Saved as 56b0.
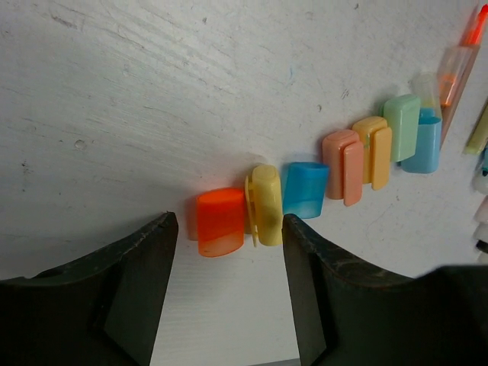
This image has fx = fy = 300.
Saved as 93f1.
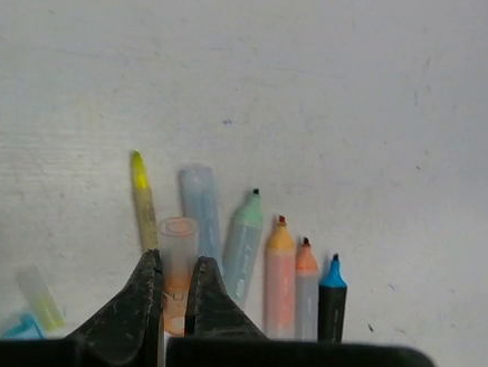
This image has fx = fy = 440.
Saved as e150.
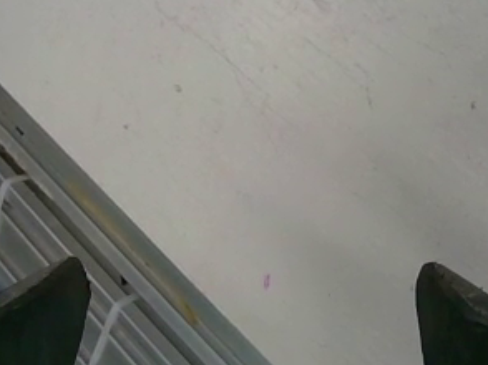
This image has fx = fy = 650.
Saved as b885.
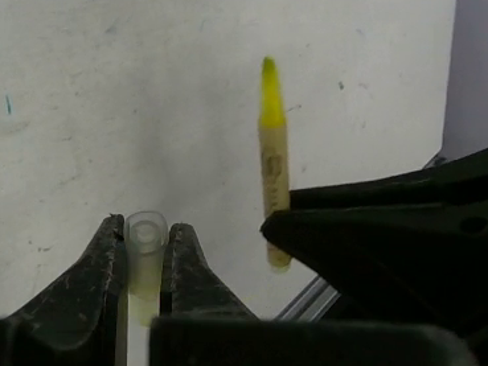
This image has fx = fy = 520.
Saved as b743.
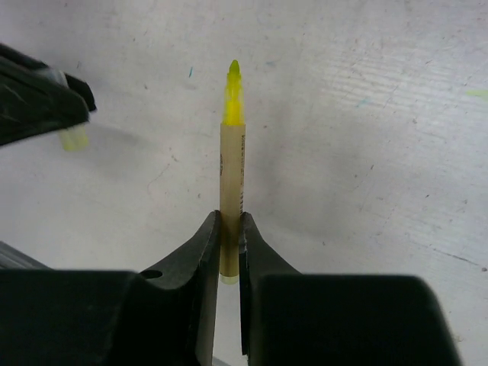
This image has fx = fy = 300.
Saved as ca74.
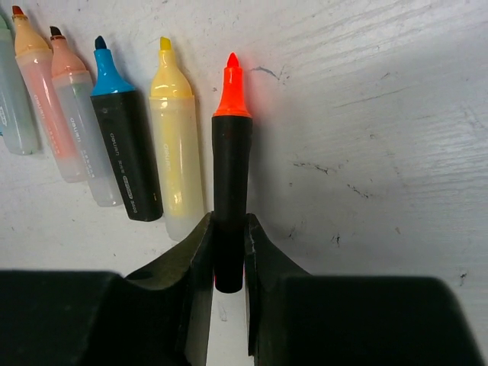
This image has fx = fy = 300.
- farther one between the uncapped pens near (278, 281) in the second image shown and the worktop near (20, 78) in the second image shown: uncapped pens
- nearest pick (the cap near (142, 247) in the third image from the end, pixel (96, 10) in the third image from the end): cap near (142, 247) in the third image from the end
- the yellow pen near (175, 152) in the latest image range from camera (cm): 14.6
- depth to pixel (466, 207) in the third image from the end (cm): 19.5
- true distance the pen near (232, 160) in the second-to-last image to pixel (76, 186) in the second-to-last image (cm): 20.1
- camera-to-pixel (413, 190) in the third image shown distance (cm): 22.0
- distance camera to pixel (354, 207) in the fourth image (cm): 22.0
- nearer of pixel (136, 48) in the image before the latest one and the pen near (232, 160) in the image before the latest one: pen near (232, 160) in the image before the latest one
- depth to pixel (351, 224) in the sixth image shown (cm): 13.4
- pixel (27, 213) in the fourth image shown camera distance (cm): 19.8
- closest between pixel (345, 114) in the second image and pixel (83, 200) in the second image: pixel (83, 200) in the second image
